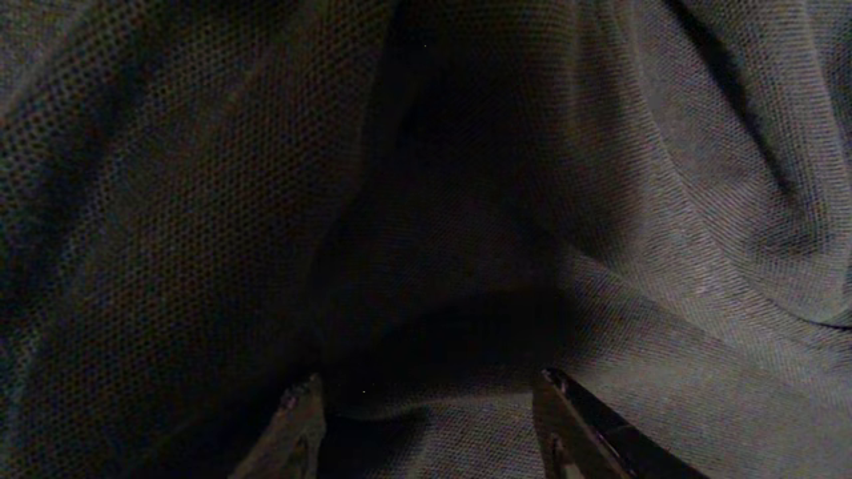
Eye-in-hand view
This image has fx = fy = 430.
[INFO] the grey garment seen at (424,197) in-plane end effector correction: left 0.0 cm, up 3.9 cm
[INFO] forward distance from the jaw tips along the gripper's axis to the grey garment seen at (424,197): 1.9 cm
